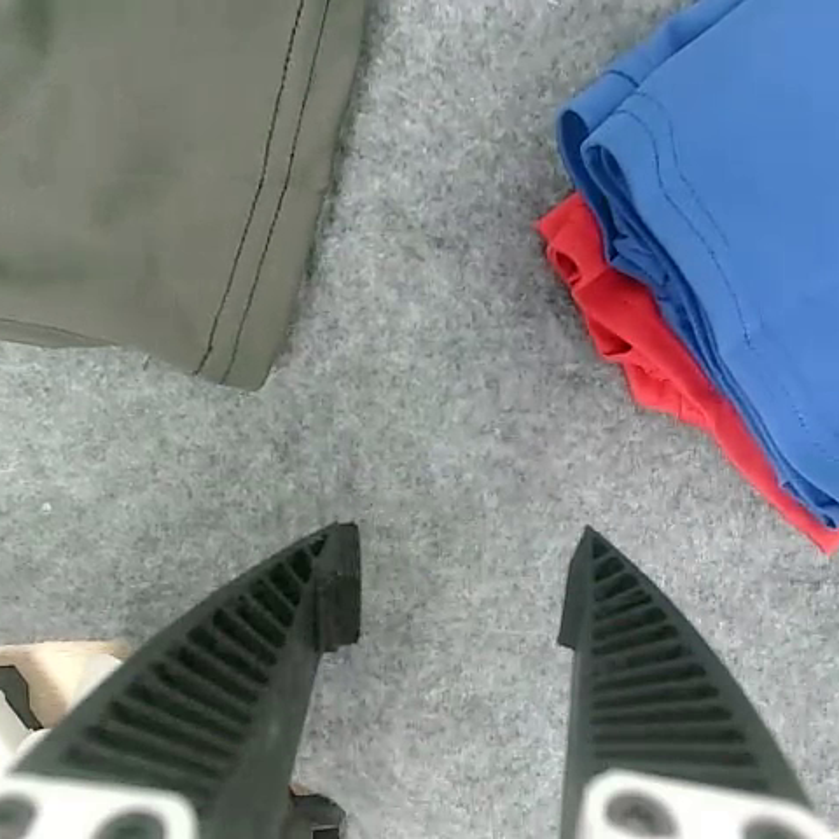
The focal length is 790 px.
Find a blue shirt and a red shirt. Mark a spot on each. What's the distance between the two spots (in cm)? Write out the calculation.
Blue shirt: pixel (813, 208), depth ≈ 22.3 cm
Red shirt: pixel (621, 313), depth ≈ 23.4 cm
Difference in the image plane ≈ 5.8 cm
Depth difference = 23.4 - 22.3 = 1.1 cm
Distance = sqrt(difference in the image plane^2 + depth difference^2) = sqrt(5.8^2 + 1.1^2) = 5.9 cm
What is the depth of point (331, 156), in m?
0.23
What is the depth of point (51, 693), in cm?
24.0
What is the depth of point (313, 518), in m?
0.24
